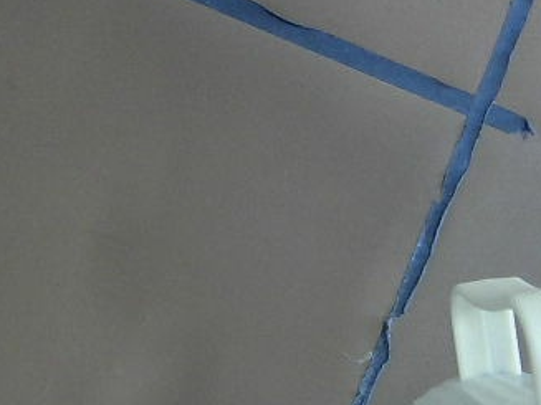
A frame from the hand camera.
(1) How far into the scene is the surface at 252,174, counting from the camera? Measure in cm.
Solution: 34.8 cm
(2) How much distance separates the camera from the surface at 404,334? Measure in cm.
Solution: 36.4 cm
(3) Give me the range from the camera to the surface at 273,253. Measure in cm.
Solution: 35.2 cm
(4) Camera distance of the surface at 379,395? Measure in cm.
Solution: 36.4 cm
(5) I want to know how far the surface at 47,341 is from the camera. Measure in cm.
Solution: 33.8 cm
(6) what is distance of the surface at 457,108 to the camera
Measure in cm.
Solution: 36.1 cm
